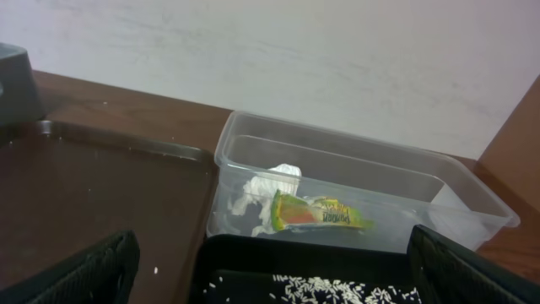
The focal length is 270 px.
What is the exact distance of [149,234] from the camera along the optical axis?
0.286 metres

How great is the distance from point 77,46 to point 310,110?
1.628ft

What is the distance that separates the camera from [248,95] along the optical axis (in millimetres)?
594

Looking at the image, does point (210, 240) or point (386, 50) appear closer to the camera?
point (210, 240)

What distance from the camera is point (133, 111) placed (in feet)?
1.662

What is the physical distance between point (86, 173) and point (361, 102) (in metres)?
0.520

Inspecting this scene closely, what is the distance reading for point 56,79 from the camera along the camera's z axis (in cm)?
55.5

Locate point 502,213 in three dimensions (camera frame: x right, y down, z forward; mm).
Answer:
(250, 66, 288)

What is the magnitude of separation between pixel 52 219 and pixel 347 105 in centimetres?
53.8

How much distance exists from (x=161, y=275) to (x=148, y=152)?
21.0 cm

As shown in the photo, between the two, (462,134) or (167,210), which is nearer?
(167,210)

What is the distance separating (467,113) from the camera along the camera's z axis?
0.607m

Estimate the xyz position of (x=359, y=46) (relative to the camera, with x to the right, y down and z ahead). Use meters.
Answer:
(0.182, -0.207, 0.539)

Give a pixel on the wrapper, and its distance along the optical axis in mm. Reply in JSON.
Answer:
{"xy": [319, 214], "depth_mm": 277}

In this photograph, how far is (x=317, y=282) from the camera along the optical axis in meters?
0.279

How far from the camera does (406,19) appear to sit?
51.3cm

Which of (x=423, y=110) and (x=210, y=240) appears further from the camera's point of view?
(x=423, y=110)

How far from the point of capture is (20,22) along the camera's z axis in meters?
0.527
